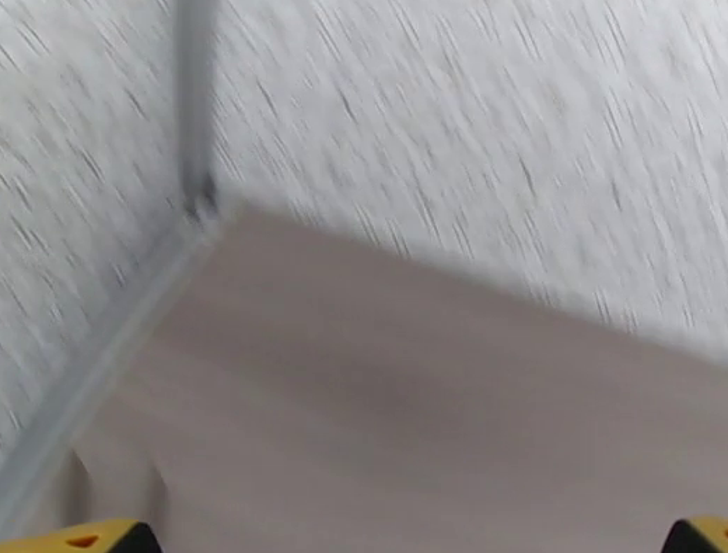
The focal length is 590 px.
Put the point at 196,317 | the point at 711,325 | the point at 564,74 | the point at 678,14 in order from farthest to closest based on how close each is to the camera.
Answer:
the point at 711,325 → the point at 196,317 → the point at 564,74 → the point at 678,14

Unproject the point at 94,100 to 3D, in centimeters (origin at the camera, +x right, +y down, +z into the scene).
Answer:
(-20.2, -13.1, 38.9)

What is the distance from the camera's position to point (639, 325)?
535mm

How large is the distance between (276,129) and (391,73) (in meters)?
0.125

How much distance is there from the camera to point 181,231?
55.6 cm

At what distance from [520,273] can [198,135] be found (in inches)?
13.14

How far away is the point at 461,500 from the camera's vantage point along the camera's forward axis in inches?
15.18

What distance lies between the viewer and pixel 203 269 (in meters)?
0.504

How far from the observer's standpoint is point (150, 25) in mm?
416

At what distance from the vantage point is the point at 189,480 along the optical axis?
1.202 ft

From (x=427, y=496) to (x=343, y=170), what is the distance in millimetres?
297

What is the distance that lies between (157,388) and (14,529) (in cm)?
15.9

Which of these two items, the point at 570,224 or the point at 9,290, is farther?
the point at 570,224

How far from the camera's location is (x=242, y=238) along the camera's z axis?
539 millimetres

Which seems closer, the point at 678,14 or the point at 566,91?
the point at 678,14

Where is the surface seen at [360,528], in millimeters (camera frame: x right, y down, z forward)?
(-4, 165, 362)

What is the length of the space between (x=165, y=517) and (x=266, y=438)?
0.308 ft

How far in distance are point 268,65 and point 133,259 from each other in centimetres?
21.6

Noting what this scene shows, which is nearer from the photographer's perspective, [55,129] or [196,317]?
[55,129]

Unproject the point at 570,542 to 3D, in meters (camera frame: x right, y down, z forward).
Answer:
(0.145, 0.189, 0.368)

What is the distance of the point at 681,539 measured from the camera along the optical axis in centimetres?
8.3

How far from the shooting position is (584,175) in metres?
0.466

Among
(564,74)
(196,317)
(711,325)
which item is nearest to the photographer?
(564,74)
